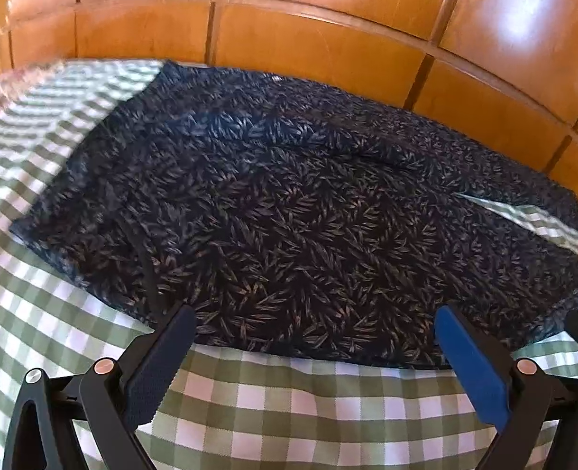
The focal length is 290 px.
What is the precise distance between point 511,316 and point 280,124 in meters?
0.301

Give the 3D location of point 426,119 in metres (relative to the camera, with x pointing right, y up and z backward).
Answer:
(0.241, 0.204, -0.444)

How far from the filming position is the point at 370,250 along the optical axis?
0.230 meters

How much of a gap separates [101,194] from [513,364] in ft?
0.980

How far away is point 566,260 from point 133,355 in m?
0.481

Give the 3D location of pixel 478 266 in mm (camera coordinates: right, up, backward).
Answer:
(181, -32, -237)

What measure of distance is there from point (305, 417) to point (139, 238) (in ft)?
0.558

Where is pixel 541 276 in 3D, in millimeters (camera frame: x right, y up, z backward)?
(291, -53, -243)

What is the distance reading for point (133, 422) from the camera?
5.8 cm

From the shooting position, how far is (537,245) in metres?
0.278

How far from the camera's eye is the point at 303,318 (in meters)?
0.179

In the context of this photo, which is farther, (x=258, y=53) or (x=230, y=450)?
(x=258, y=53)

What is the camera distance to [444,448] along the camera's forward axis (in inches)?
5.07

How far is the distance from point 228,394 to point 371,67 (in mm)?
534

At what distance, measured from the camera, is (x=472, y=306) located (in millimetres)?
203

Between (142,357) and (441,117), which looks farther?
(441,117)

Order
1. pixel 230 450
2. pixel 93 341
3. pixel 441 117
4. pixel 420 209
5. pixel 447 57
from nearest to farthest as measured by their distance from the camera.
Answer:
1. pixel 230 450
2. pixel 93 341
3. pixel 420 209
4. pixel 447 57
5. pixel 441 117

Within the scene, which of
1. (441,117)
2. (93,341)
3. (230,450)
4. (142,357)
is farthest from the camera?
(441,117)

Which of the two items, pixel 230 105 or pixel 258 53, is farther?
pixel 258 53

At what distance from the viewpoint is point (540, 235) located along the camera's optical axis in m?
0.302

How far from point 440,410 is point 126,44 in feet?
2.519

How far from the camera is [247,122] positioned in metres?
0.299

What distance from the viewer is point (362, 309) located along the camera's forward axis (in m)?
0.190
